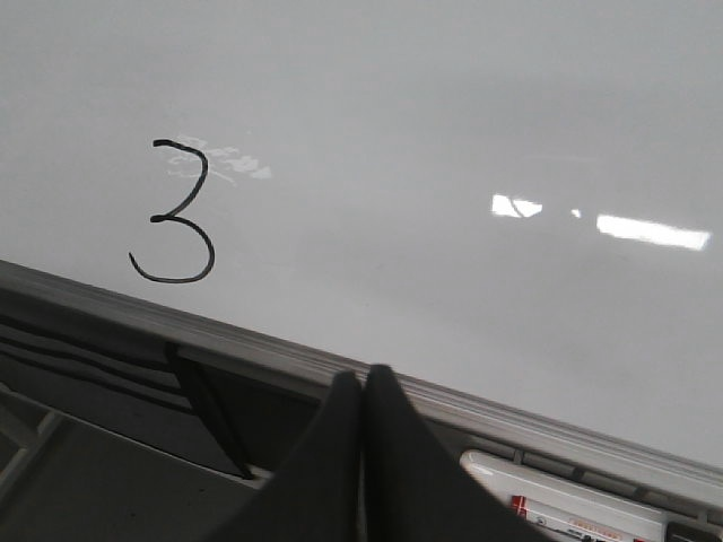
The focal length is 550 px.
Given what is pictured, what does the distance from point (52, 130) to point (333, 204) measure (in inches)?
7.70

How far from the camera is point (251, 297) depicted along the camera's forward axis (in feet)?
1.063

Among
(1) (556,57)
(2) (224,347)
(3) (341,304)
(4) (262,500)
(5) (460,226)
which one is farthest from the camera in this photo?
(2) (224,347)

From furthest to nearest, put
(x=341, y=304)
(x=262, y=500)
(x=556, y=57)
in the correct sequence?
(x=341, y=304) → (x=556, y=57) → (x=262, y=500)

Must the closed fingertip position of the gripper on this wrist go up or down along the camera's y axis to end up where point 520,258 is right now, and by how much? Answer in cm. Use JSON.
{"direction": "up", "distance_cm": 3.2}

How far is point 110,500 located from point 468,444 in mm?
1079

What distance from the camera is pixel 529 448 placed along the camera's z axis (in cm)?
28.5

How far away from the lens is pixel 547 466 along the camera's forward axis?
29.3 centimetres

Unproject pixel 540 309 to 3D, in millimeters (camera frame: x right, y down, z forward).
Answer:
(85, 25, 269)

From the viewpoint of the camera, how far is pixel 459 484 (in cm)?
7.3

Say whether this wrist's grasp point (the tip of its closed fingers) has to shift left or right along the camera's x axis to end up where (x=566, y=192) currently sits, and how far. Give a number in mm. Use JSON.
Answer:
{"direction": "right", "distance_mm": 91}

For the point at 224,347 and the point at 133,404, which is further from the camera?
the point at 133,404

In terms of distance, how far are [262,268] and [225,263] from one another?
25 millimetres

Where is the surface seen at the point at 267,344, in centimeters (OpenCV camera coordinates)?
(-5.8, 5.0, 32.5)

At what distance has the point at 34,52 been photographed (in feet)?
1.130

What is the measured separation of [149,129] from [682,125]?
0.904 feet

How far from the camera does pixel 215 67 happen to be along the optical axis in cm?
30.1

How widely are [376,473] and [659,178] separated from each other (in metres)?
0.210

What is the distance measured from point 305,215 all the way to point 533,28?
0.143 m

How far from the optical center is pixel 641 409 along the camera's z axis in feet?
0.866

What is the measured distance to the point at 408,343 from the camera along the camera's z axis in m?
0.297

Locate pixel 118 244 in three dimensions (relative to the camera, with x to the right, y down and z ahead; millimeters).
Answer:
(-156, -9, 349)

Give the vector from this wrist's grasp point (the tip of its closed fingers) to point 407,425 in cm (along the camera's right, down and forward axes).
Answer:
(0.6, -0.5, -2.8)

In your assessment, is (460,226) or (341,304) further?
(341,304)

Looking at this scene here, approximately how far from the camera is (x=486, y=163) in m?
0.263

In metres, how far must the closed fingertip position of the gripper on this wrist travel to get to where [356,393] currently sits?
0.018

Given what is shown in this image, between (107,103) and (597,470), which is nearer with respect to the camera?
(597,470)
